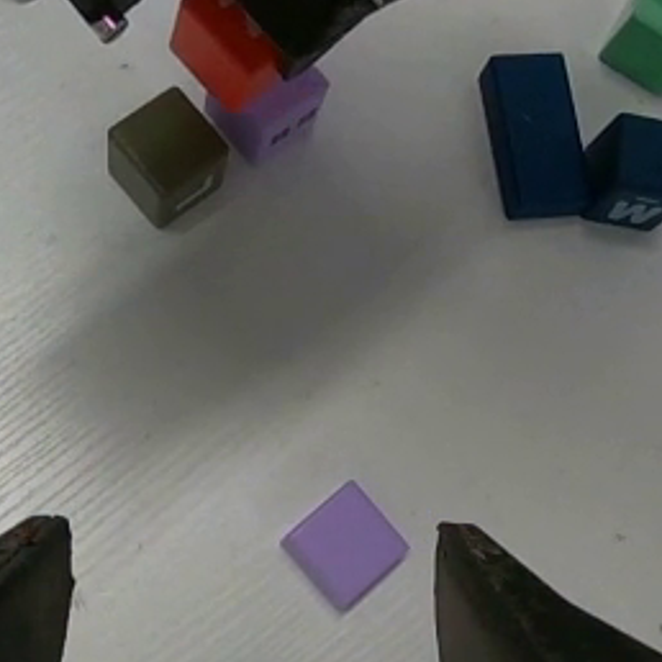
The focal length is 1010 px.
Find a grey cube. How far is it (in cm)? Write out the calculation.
Pixel: (168, 157)
Endpoints: (132, 114), (201, 200)
Apparent size = √((201 − 132)² + (200 − 114)²) = 110 px
Real size ≈ 3.6 cm
Depth = focal length × real size ÷ apparent size = 1010 × 3.6 ÷ 110 = 33.1 cm
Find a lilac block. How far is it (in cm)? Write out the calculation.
Pixel: (345, 547)
Endpoints: (317, 512), (377, 582)
Apparent size = √((377 − 317)² + (582 − 512)²) = 92 px
Real size ≈ 3.0 cm
Depth = focal length × real size ÷ apparent size = 1010 × 3.0 ÷ 92 = 32.9 cm
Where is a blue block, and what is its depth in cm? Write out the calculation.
Pixel: (540, 162)
Endpoints: (519, 55), (550, 216)
Apparent size = √((550 − 519)² + (216 − 55)²) = 164 px
Real size ≈ 6.2 cm
Depth = focal length × real size ÷ apparent size = 1010 × 6.2 ÷ 164 = 38.2 cm
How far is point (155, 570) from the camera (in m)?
0.33
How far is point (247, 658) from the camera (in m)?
0.33
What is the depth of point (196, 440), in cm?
33.8
